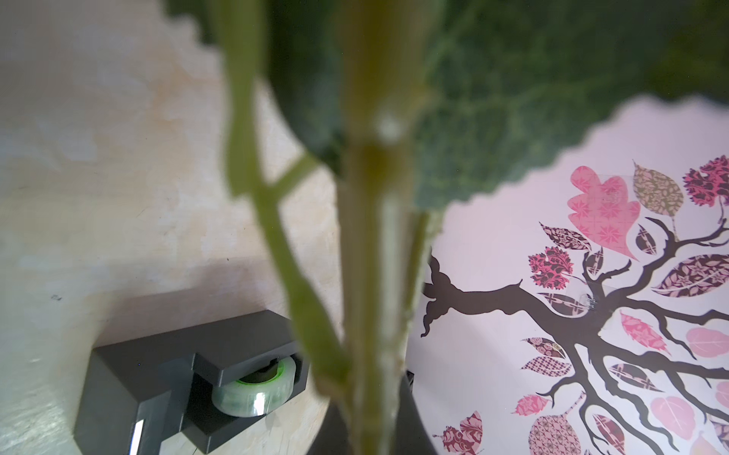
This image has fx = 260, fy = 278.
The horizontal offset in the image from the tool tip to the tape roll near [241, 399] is 7.2 cm to the left.
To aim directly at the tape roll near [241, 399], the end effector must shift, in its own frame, down.
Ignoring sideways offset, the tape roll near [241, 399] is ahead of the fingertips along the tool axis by 2.4 cm.
